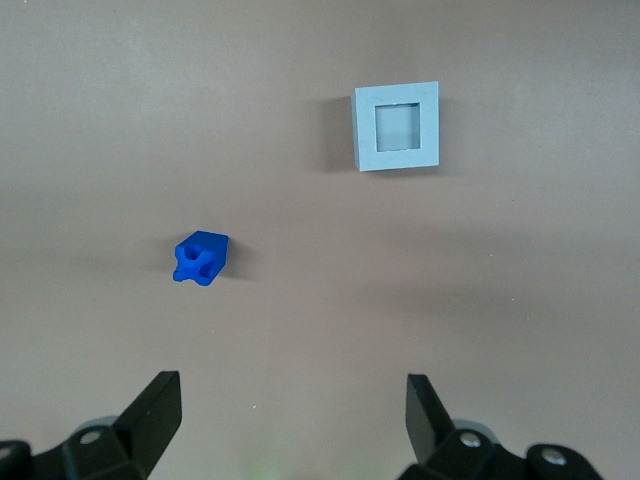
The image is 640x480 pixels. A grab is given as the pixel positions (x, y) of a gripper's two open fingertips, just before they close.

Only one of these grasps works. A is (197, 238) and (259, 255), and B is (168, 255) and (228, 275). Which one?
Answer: B

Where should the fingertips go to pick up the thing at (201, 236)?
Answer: [[197, 226], [199, 294]]

